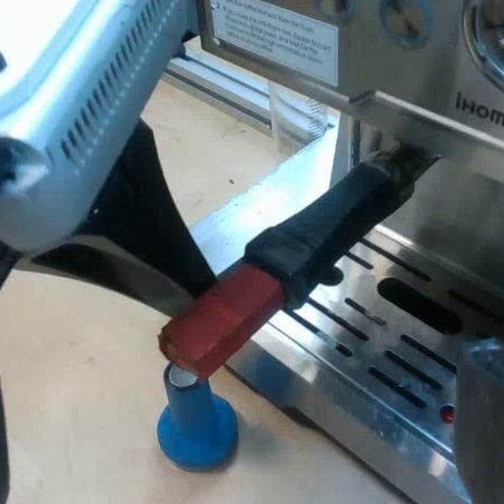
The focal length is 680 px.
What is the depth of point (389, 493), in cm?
39.3
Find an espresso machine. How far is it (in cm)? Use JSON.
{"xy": [474, 100], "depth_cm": 22.4}
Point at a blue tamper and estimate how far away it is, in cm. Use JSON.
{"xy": [196, 428], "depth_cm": 39.9}
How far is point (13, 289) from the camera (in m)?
0.54
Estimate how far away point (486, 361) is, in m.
0.10
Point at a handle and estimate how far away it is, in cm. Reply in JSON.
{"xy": [318, 239], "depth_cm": 26.0}
